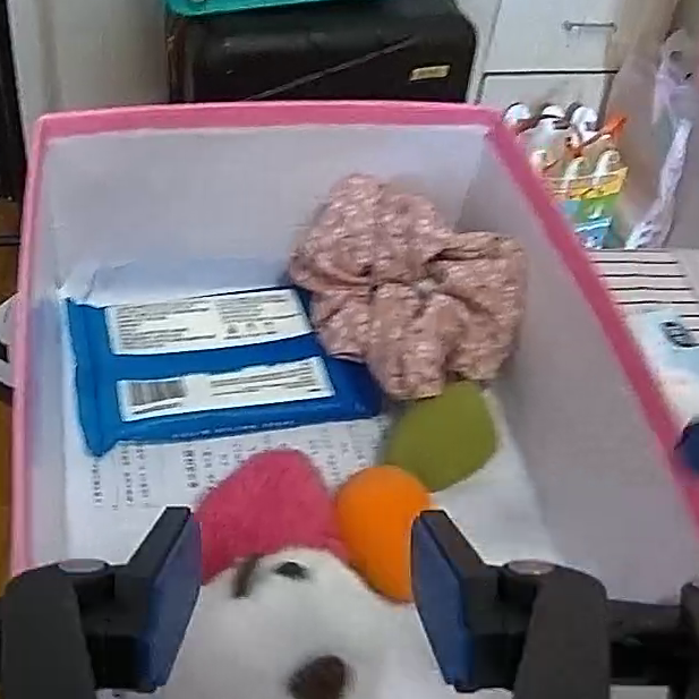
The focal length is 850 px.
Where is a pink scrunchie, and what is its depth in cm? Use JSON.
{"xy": [422, 301], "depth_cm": 35.3}
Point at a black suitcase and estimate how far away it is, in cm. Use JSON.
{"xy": [409, 45], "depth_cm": 92.6}
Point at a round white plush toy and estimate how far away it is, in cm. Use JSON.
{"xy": [283, 654], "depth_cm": 22.8}
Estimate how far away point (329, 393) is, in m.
0.37
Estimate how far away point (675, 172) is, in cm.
127.2
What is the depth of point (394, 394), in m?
0.35
